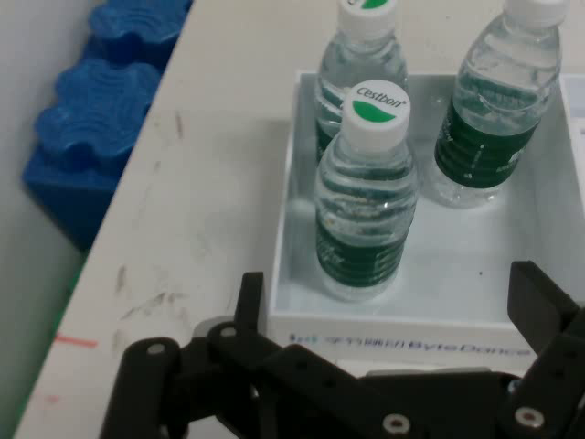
the point at 468,117 camera depth - 36.1 cm.
the box wall at pixel 283,273 camera depth - 37.3 cm.
the point at 436,329 camera depth - 32.2 cm.
the point at 564,149 camera depth - 38.7 cm.
the point at 378,360 camera depth - 38.2 cm.
the point at 286,271 camera depth - 38.6 cm.
